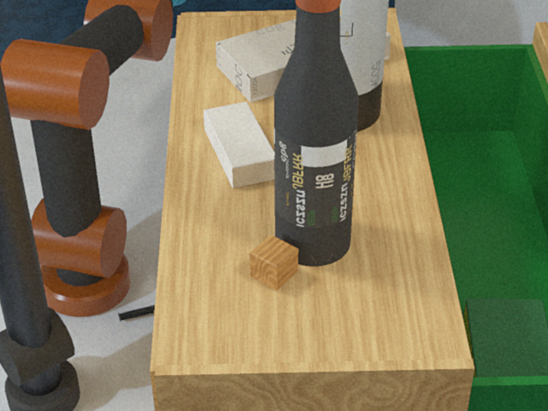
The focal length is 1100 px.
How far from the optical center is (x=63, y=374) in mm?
1303

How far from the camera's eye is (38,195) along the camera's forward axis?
161.3cm

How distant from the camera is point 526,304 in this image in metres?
0.975

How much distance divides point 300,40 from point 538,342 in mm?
369

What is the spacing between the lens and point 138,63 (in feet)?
6.174

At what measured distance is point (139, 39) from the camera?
147.5 cm

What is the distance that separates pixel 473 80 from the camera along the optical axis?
46.13 inches

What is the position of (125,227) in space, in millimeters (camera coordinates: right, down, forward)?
(-194, 29, 1431)

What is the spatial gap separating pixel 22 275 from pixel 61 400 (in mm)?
196

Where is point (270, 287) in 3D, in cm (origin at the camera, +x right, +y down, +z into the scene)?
(-0.3, 6.2, 82.7)

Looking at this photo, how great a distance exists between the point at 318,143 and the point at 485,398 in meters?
0.228

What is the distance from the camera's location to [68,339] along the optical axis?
1.248m

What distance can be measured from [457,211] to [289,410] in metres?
0.395

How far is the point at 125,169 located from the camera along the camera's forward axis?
1660 mm

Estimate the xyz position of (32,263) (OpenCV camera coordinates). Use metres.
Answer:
(-0.256, 0.061, 1.158)

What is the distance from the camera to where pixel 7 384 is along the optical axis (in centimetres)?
129.3

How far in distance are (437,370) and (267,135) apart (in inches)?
11.73
